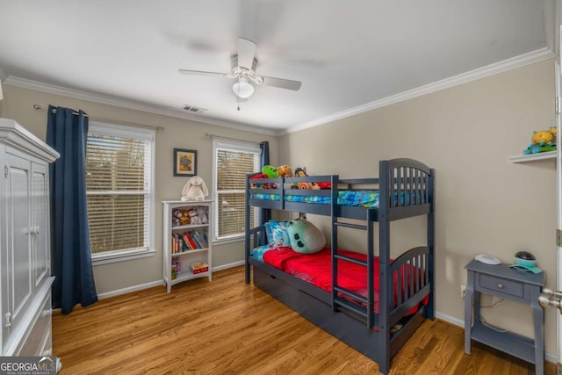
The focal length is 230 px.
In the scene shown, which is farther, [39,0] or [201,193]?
[201,193]

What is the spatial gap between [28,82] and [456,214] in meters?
4.42

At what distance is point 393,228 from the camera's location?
2.70 meters

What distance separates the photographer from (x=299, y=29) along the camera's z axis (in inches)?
62.2

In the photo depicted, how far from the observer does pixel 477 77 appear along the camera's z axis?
2.13 m

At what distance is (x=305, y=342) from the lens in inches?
80.8

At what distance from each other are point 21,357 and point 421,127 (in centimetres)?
339

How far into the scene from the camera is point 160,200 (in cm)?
318

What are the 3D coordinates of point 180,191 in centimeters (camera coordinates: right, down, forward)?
(-145, 5, 338)

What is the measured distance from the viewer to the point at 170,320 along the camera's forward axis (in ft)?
7.82

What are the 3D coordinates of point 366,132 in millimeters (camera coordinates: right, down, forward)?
(1097, -709, 3010)

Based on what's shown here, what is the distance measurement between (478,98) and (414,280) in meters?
1.76

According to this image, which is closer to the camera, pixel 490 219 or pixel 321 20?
pixel 321 20

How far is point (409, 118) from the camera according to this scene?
260cm

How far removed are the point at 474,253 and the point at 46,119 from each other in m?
4.45

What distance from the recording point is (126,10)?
1.41 metres

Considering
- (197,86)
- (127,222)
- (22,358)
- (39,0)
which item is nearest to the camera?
(22,358)

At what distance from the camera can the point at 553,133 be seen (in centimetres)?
170

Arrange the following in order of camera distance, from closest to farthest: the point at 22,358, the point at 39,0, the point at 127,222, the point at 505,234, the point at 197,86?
the point at 22,358 < the point at 39,0 < the point at 505,234 < the point at 197,86 < the point at 127,222

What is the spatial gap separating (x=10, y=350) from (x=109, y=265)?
2.06 m

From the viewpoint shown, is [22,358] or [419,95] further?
[419,95]

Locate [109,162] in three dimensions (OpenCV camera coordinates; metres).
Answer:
(-2.09, -0.31, 2.86)

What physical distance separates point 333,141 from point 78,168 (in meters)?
3.11
